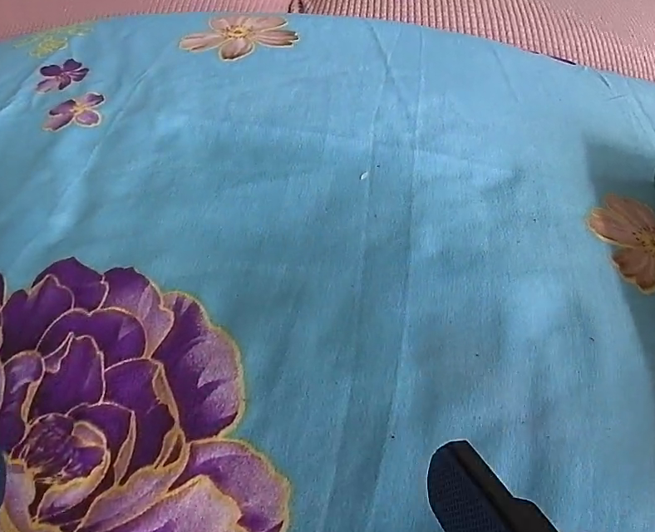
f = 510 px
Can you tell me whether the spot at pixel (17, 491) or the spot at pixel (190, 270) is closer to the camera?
the spot at pixel (17, 491)
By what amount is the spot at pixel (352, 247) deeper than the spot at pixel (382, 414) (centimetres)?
5.3 cm
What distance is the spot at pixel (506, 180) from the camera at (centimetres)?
26.0 cm
